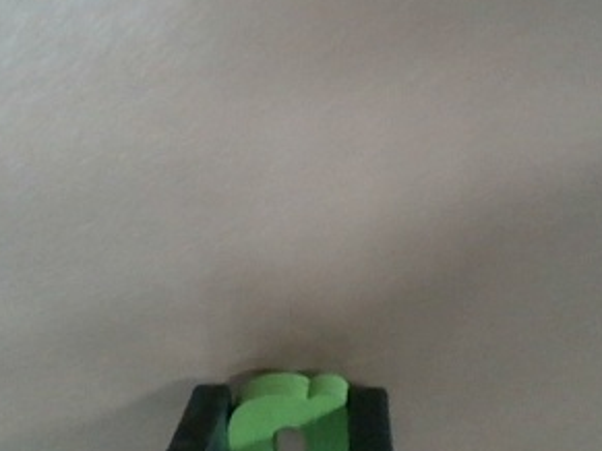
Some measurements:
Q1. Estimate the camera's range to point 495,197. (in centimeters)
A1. 15.4

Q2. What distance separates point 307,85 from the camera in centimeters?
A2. 15.0

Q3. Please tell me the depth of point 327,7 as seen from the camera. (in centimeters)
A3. 14.5

